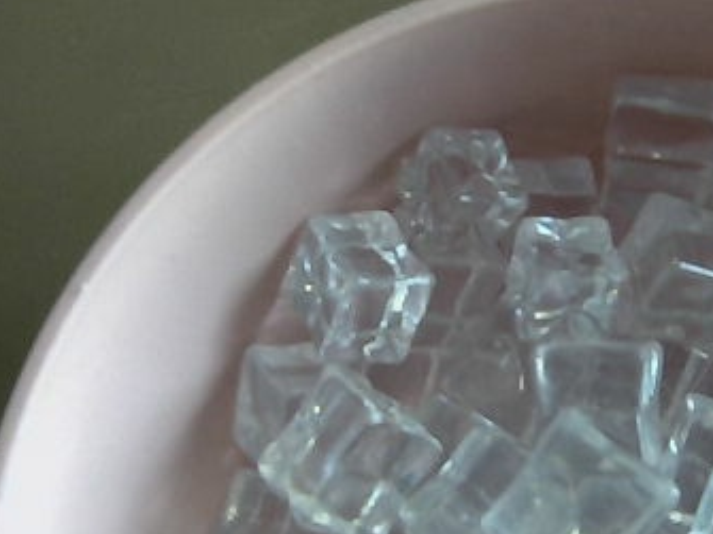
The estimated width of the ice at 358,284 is 3.0 cm.
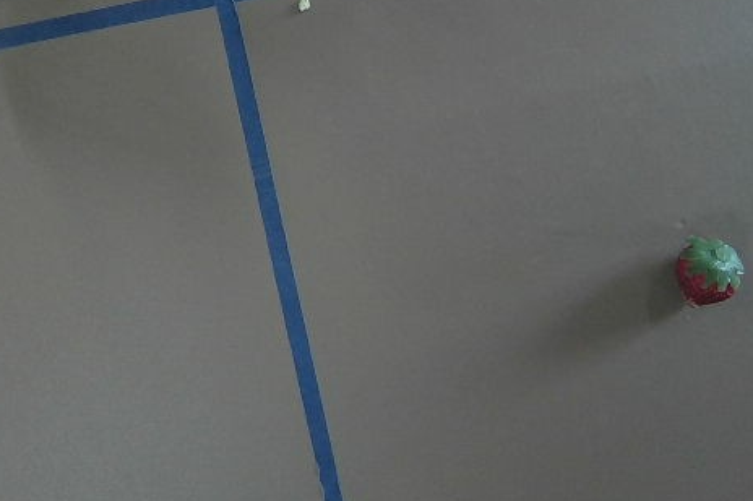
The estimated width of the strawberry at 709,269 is 2.9 cm.
